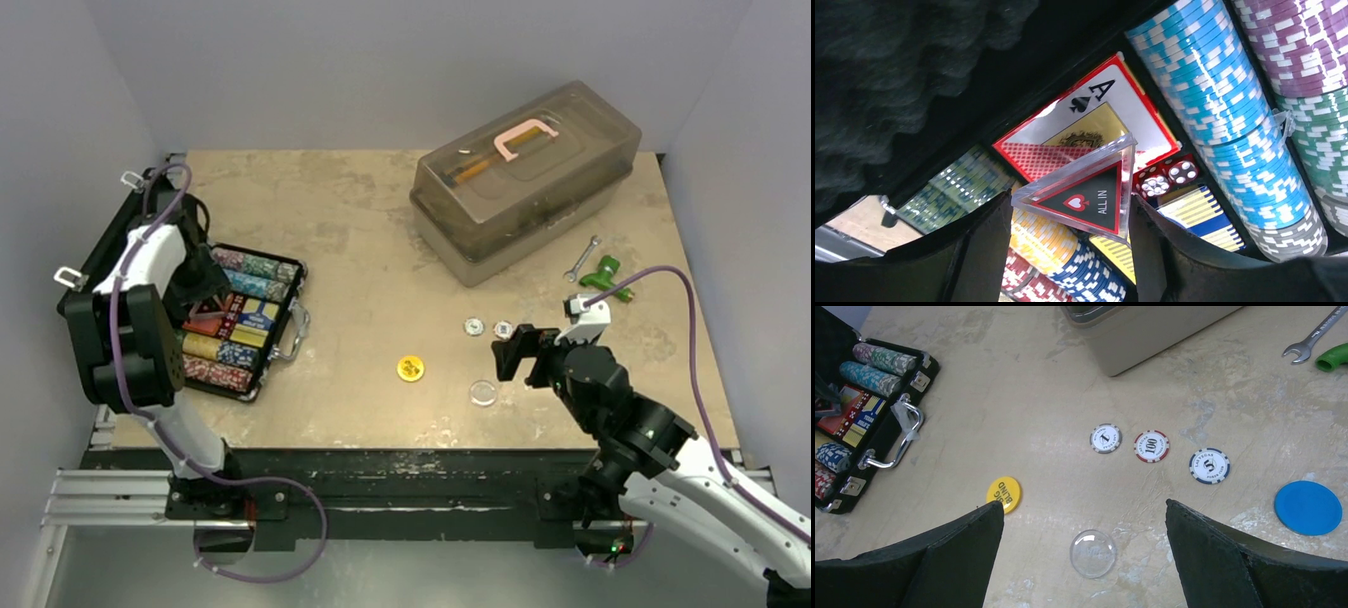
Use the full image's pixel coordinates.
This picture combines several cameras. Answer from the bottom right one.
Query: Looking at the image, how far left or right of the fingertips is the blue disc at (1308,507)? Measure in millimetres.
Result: 205 mm to the right
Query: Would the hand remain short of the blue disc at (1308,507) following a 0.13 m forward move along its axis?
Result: No
